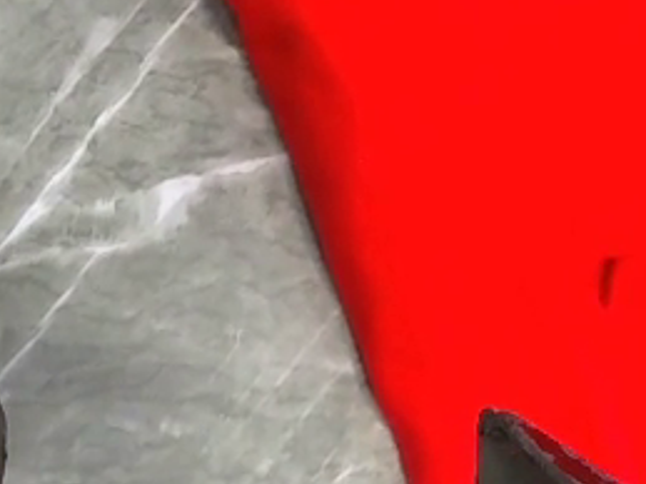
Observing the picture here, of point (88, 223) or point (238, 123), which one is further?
point (238, 123)

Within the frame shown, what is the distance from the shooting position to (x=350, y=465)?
0.299m

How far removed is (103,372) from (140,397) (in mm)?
13

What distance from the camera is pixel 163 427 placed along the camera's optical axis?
0.257m

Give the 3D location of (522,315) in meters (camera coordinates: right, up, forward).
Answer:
(0.064, -0.024, 0.318)

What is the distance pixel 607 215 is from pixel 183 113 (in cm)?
16.2

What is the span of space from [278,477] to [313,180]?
88 millimetres

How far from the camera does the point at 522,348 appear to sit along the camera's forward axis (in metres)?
0.321

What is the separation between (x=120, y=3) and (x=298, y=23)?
44 mm

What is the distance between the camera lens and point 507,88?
0.298 m

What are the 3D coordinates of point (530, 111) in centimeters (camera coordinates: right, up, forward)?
(6.3, 4.0, 30.5)

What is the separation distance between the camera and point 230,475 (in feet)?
0.895

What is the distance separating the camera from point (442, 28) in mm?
278

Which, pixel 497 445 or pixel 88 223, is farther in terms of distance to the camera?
pixel 88 223

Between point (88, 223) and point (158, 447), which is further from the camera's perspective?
point (158, 447)

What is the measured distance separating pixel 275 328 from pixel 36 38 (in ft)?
0.333

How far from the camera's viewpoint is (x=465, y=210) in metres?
0.295

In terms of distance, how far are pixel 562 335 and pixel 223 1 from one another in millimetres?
164

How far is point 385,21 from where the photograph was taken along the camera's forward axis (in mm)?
265

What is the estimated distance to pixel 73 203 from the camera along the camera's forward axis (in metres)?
0.232

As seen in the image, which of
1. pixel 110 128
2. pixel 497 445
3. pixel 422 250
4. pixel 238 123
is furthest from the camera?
pixel 422 250

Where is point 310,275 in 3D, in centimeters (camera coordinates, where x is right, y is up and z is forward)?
(-0.4, -1.0, 27.7)

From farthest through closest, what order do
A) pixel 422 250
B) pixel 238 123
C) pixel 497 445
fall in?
pixel 422 250 → pixel 238 123 → pixel 497 445
